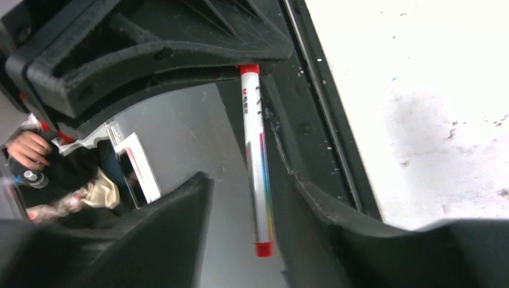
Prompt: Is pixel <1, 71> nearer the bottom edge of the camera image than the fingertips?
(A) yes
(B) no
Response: B

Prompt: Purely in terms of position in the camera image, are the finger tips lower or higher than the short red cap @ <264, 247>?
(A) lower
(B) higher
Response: B

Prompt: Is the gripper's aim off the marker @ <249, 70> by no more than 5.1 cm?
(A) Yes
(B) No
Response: A

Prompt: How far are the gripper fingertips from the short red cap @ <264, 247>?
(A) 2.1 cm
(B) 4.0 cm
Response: B

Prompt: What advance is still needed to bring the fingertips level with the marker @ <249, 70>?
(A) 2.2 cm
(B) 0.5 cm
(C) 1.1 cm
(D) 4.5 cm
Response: D

